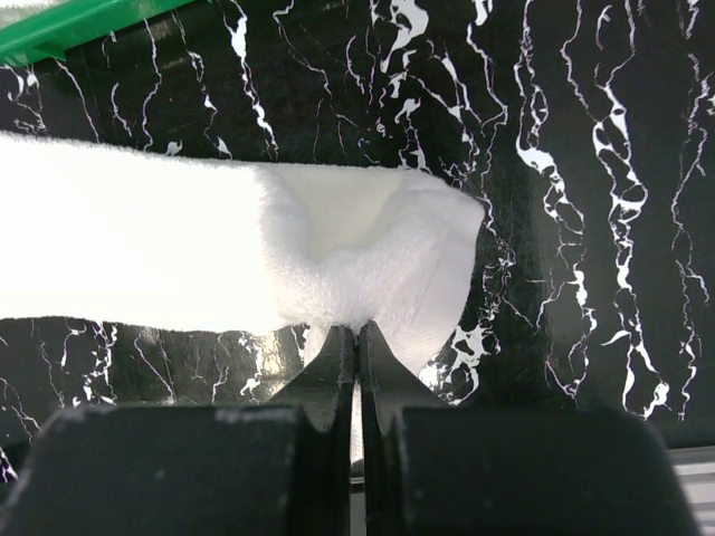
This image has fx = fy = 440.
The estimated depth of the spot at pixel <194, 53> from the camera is 329 mm.
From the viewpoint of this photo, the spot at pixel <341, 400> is 83 mm away.
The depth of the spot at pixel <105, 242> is 298 mm.
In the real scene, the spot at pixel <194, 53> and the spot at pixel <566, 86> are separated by 277 mm, point to point.
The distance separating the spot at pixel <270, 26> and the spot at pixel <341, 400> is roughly 320 mm.
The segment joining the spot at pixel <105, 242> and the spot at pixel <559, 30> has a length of 349 mm.
